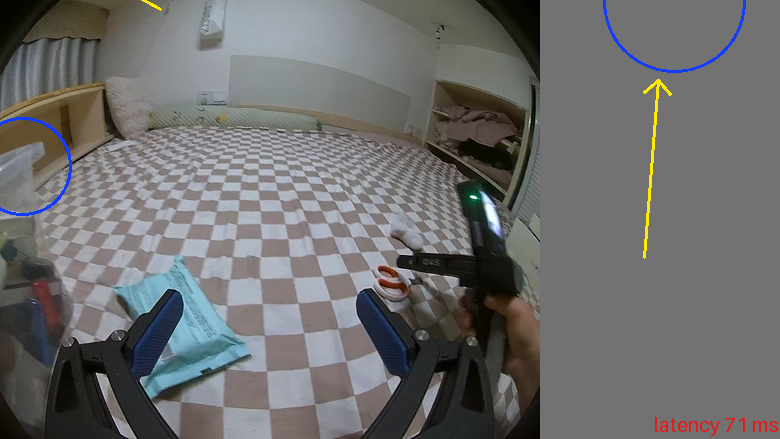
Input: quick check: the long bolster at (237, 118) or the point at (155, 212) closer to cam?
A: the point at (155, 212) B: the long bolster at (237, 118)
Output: A
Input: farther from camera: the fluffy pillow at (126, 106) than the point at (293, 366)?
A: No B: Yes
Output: B
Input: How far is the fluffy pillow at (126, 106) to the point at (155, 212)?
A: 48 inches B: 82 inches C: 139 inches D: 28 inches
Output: D
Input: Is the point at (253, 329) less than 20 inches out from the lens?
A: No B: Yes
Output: B
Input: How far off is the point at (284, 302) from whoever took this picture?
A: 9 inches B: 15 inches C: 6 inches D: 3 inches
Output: A
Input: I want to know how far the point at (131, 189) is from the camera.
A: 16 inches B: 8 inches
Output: A
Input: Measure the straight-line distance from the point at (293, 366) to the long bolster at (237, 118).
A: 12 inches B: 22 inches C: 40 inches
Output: C
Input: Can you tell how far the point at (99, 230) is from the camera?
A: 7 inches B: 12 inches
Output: B
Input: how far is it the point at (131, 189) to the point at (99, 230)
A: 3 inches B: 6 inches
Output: B
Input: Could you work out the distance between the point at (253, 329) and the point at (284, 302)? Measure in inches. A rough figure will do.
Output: 2 inches.
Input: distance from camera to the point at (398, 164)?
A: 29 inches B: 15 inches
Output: A
